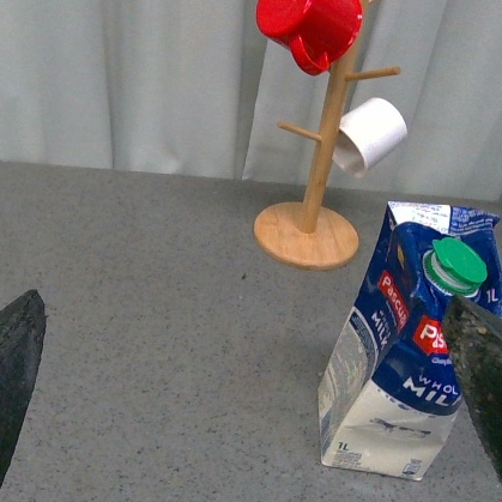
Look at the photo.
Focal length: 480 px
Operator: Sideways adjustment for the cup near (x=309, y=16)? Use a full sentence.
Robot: The arm's lateral step to align the jaws with the cup near (x=309, y=16) is 3.4 inches to the right.
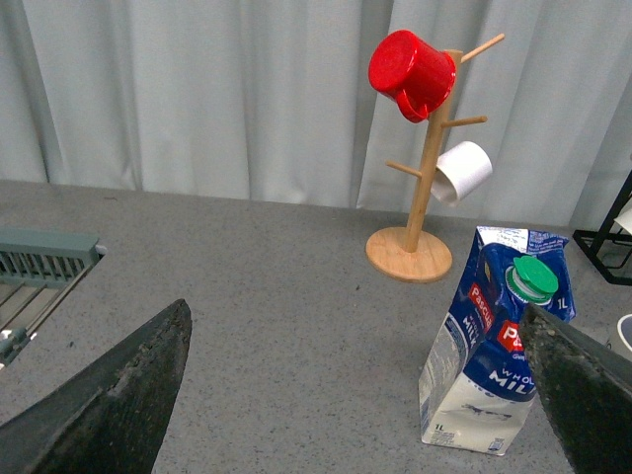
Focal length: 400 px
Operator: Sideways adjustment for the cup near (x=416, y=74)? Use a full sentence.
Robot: The arm's lateral step to align the jaws with the cup near (x=416, y=74) is 3.7 inches to the right.
